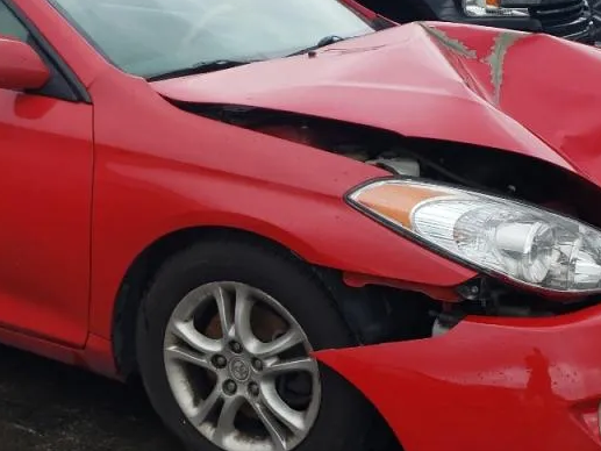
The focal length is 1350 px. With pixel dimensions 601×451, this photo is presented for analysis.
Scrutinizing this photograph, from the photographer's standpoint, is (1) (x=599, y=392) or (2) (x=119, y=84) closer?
(1) (x=599, y=392)

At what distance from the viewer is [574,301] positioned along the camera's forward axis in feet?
10.3

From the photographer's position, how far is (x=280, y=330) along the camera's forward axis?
3.41 metres

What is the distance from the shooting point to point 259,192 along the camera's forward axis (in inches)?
131

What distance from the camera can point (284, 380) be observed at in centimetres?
342

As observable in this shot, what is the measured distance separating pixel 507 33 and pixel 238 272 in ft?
4.84

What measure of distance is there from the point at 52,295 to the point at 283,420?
80 centimetres

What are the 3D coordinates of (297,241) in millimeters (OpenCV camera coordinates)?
(-9, 37, 3246)

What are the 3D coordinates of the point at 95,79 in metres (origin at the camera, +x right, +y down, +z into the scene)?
(-0.57, -0.41, 3.70)

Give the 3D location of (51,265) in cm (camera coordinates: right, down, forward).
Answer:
(-70, 11, 373)

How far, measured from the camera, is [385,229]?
3.16m

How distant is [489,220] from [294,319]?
1.72 feet

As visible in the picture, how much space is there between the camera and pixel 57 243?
3701 mm

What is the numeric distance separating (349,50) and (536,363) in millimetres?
1439

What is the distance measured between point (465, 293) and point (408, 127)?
0.44m

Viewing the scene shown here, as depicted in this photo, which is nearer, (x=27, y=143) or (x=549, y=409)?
(x=549, y=409)

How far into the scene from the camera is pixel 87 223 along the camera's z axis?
11.9ft

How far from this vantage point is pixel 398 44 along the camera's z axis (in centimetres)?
408

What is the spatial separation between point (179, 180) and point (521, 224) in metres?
0.87

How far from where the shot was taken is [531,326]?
3.05 meters

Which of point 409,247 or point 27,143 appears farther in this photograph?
point 27,143
